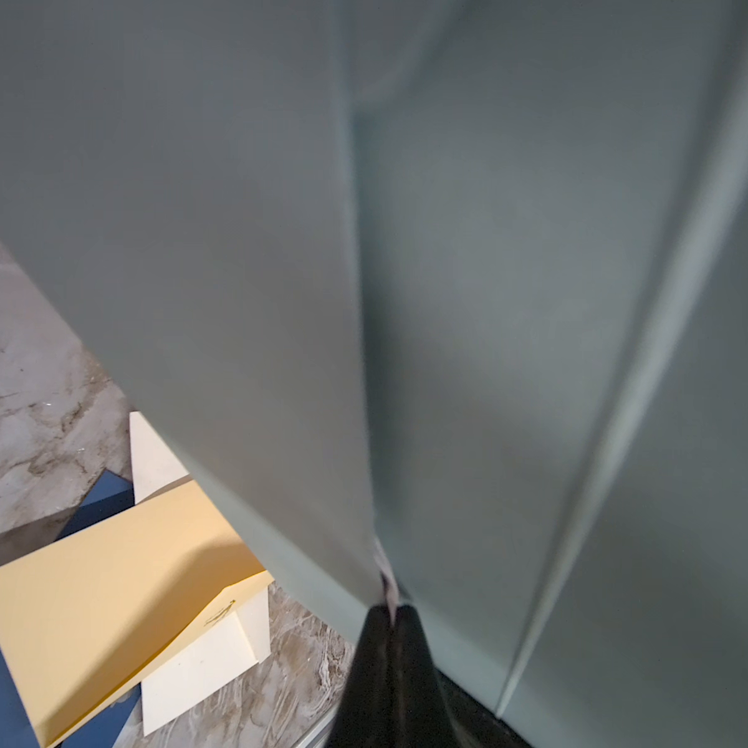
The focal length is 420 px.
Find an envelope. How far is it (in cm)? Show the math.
Pixel: (105, 601)
Opposite edges: (93, 526), (158, 667)
Size in the image = sqrt((158 - 93)^2 + (667 - 526)^2) = 155 px
Physical size ≈ 10.0 cm
Depth = focal length * physical size / size in the image = 420 * 10.0 / 155 = 27.1 cm
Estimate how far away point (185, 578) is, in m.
0.31
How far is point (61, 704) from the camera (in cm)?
25.5
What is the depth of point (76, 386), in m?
0.28
